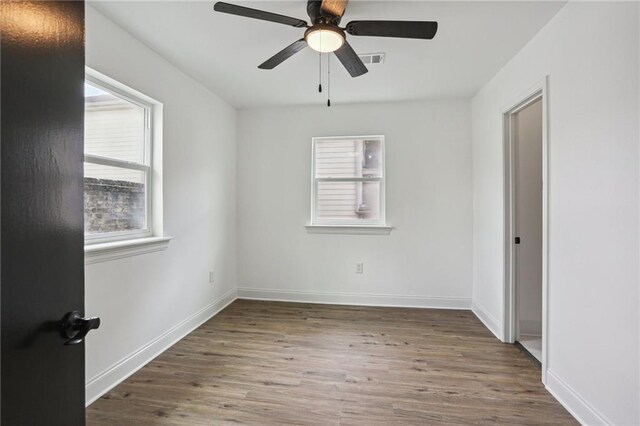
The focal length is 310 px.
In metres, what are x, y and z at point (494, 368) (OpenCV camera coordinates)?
(1.35, 1.20, 2.37)

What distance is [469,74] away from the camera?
2.95 metres

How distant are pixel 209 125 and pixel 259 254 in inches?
67.6

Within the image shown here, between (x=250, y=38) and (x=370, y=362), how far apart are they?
2680 mm

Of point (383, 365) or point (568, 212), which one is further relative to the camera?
point (383, 365)

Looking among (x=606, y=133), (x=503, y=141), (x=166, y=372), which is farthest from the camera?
(x=503, y=141)

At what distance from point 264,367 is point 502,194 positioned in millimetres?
2534

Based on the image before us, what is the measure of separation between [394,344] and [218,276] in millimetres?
2112

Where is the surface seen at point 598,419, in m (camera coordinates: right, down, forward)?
(1.51, 1.12, 1.66)

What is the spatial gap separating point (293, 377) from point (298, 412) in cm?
38

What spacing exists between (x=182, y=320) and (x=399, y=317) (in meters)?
2.28

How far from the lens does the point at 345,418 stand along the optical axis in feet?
5.95

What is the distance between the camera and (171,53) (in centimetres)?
252

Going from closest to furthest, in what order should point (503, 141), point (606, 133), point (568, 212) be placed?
point (606, 133)
point (568, 212)
point (503, 141)

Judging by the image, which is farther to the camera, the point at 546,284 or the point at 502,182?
the point at 502,182

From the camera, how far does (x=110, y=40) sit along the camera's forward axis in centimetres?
207

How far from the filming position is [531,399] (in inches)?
78.4

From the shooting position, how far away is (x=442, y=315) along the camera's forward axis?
352 cm

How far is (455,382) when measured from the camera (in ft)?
7.14

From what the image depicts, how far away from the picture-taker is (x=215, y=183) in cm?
354

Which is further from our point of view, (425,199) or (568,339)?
(425,199)

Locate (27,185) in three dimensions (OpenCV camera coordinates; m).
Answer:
(-0.67, -0.06, 0.70)

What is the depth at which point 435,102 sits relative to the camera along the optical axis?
146 inches
